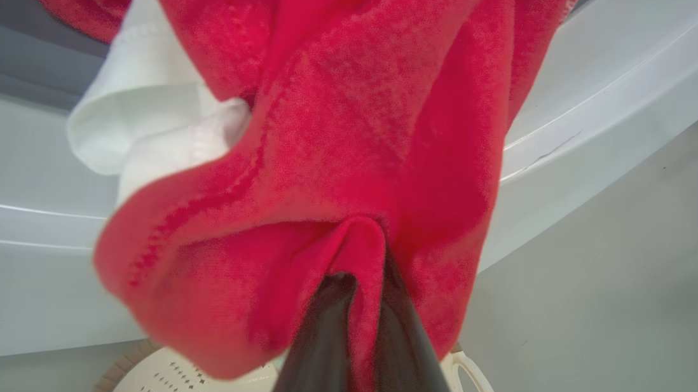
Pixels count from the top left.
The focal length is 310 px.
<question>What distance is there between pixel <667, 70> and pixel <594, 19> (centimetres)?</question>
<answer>6.0 centimeters</answer>
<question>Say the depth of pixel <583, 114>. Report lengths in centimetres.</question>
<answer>16.7 centimeters</answer>
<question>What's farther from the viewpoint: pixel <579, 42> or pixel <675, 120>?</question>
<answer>pixel <675, 120></answer>
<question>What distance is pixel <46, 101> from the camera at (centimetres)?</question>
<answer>12.5 centimeters</answer>
